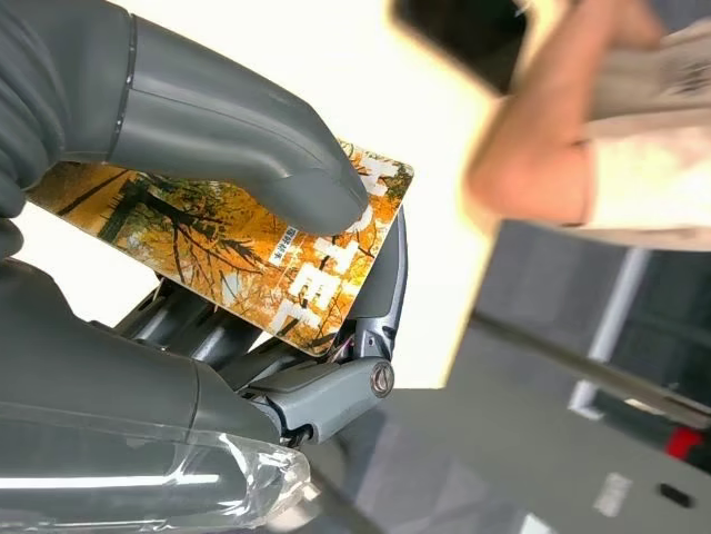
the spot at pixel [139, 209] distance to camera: 13.1 cm
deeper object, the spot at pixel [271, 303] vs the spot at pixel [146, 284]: The spot at pixel [146, 284]
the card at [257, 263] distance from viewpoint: 12.9 cm
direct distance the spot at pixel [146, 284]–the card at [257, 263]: 17.9 cm
